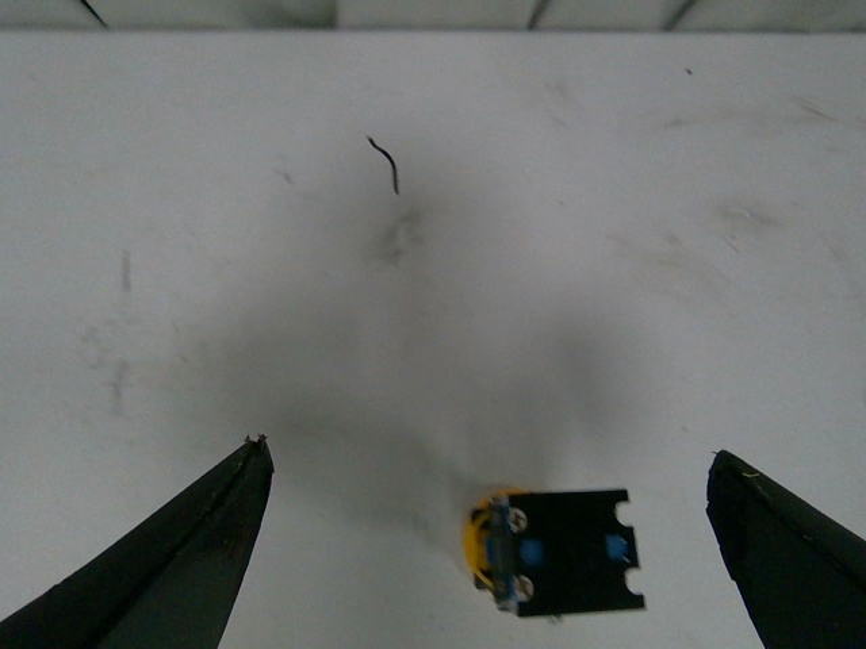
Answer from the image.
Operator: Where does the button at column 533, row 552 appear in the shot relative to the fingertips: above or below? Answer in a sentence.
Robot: In the shot, the button at column 533, row 552 is below the fingertips.
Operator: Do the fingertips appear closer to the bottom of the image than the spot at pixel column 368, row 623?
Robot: No.
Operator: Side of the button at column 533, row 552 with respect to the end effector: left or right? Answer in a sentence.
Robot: Relative to the gripper, the button at column 533, row 552 is on the right.
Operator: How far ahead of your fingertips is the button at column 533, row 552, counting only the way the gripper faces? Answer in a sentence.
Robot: The forward distance from the fingertips along the tool axis to the button at column 533, row 552 is 0.011 meters.
